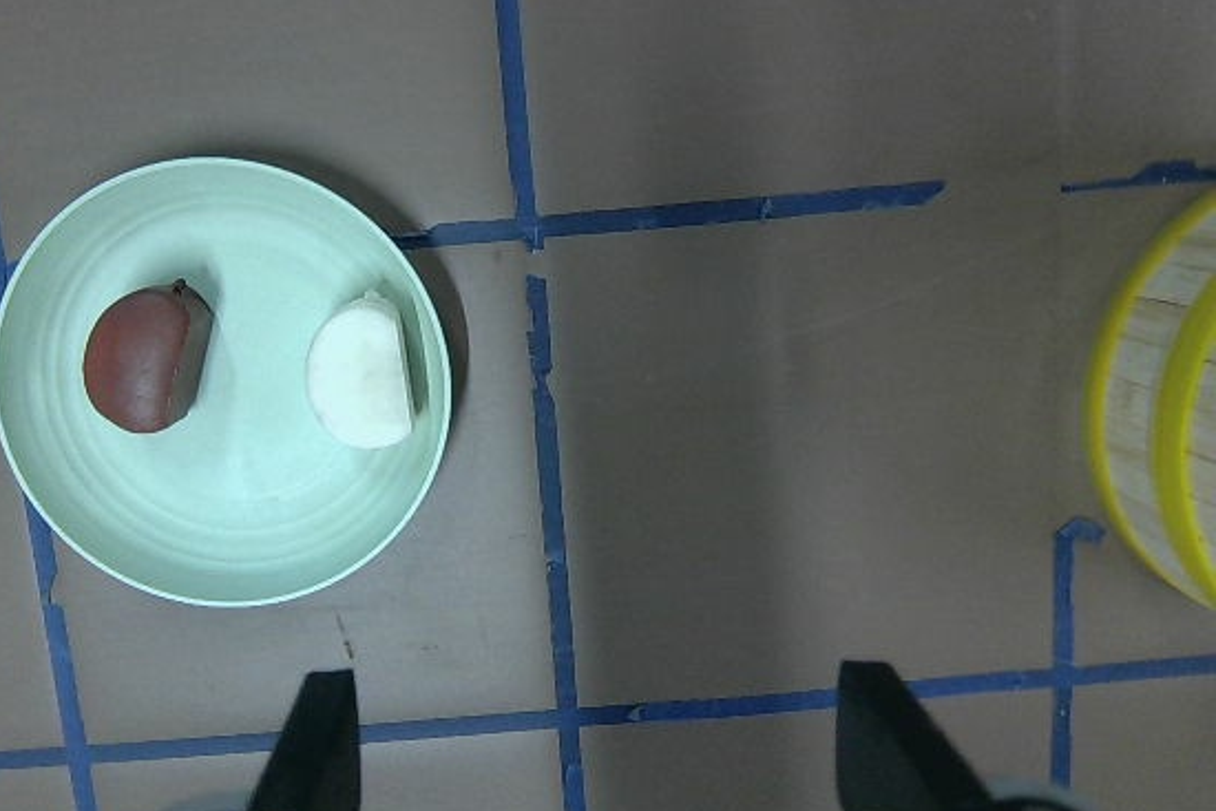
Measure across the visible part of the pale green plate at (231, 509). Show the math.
True size: about 19.8 cm
Opposite edges: (221, 160), (221, 604)
Size in the image = 604 - 160 = 444 px
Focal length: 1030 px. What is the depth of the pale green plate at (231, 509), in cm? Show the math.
Depth = focal length * true size / size in the image = 1030 * 19.8 / 444 = 45.9 cm
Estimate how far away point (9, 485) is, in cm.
47.8
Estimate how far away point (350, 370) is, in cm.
42.7
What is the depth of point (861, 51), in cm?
44.5
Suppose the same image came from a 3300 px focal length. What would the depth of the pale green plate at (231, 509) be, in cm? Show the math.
Depth = focal length * true size / size in the image = 3300 * 19.8 / 444 = 147.2 cm
